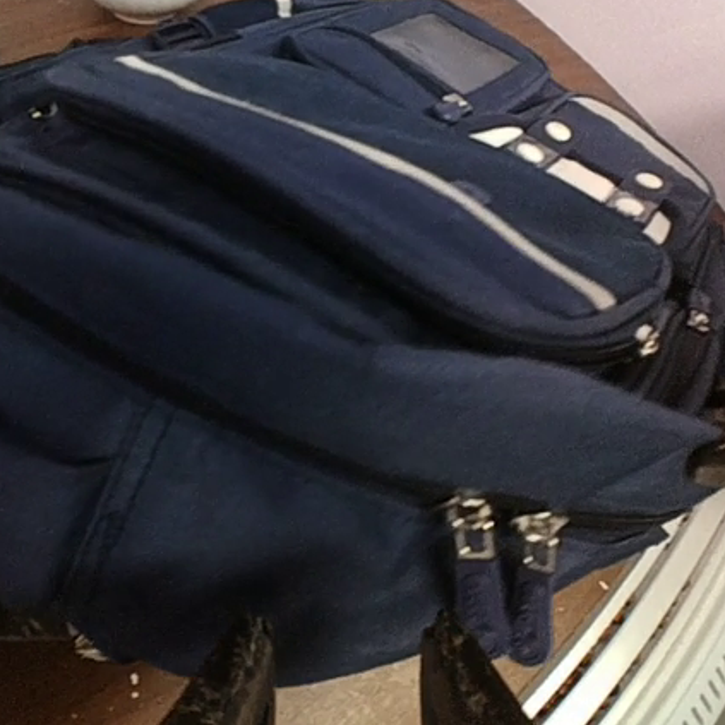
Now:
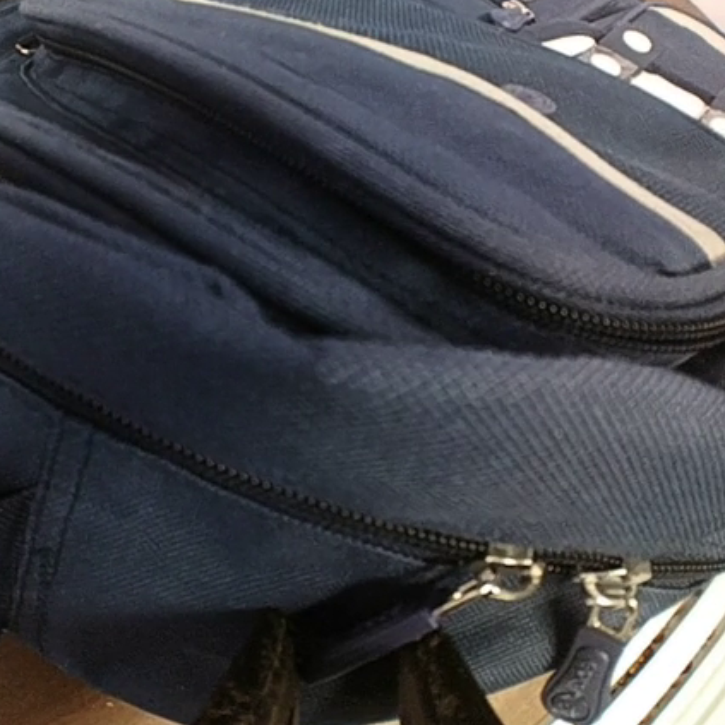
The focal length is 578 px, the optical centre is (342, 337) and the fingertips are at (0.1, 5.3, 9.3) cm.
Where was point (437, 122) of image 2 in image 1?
[409, 212]
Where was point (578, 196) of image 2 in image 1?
[506, 266]
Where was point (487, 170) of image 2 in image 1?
[446, 247]
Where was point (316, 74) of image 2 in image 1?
[315, 170]
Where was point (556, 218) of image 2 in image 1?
[492, 280]
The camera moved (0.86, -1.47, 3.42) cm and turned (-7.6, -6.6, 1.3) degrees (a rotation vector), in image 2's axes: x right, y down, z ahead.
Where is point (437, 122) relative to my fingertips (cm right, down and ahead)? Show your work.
In image 1: (409, 212)
Lens distortion: too large to triangulate
Depth ≈ 9.9 cm
Right of the camera ≈ 1.7 cm
Down from the camera ≈ -3.9 cm
From the fingertips = (right, down, depth) - fingertips = (1.7, -3.9, 9.9) - (0.1, 5.3, 9.3) = (1.6, -9.2, 0.6) cm
Between the fingers? no
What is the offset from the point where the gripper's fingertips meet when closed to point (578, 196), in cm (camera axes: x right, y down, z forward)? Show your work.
In image 1: (506, 266)
Lens distortion: too large to triangulate
Depth ≈ 8.8 cm
Right of the camera ≈ 3.9 cm
Down from the camera ≈ -2.3 cm
From the fingertips = (right, down, depth) - fingertips = (3.9, -2.3, 8.8) - (0.1, 5.3, 9.3) = (3.8, -7.6, -0.5) cm
Between the fingers? no
